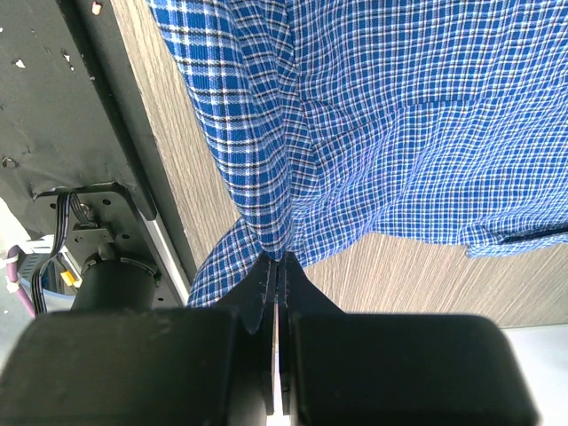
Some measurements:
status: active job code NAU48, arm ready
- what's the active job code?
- NAU48
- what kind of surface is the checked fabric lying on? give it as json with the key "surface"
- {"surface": "light wood-grain tabletop"}
- The point at [216, 332] vs the checked blue shirt seen at [399, 133]: is the first one farther from the camera? Write 1 for yes and 0 for no.
- 0
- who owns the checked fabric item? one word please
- unknown
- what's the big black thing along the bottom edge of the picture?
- the gripper's jaws
